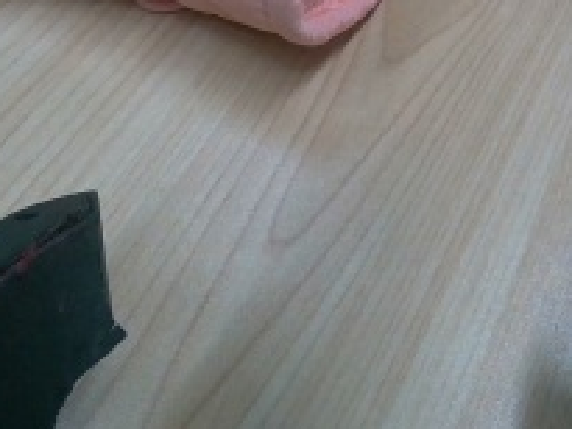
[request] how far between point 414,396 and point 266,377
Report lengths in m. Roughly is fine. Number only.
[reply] 0.03
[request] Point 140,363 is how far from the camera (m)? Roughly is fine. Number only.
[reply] 0.12
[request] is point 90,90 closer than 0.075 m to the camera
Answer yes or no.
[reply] no
